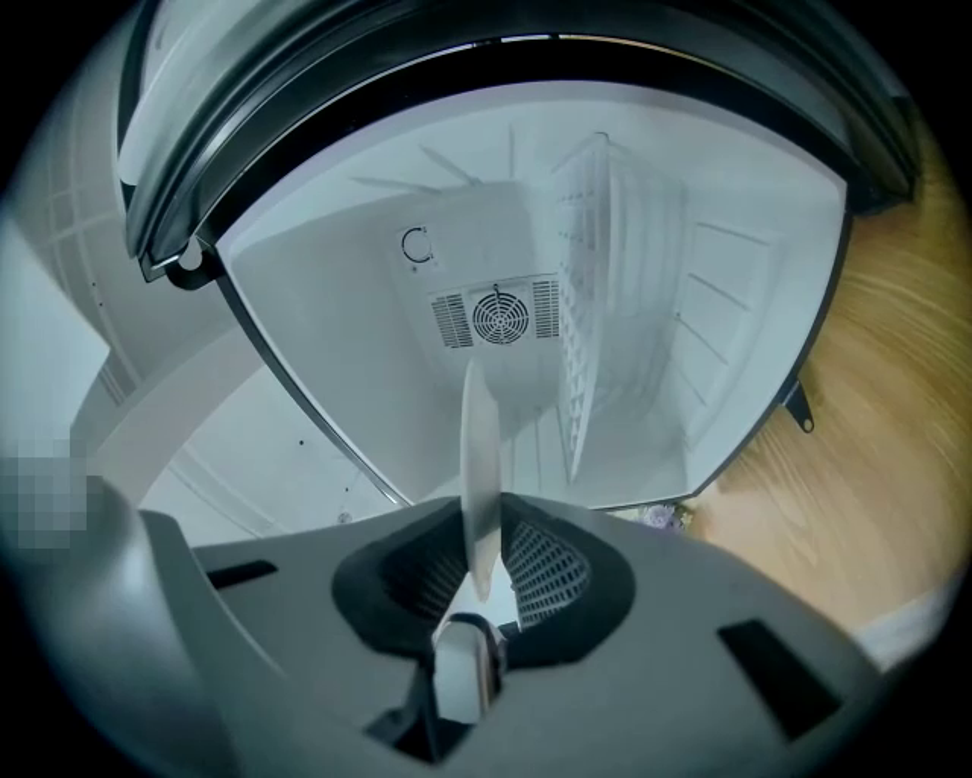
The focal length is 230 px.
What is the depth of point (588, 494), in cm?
28.0
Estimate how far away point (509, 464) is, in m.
0.338
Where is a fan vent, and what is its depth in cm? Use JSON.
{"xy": [501, 316], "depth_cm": 31.8}
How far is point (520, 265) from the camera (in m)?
0.272
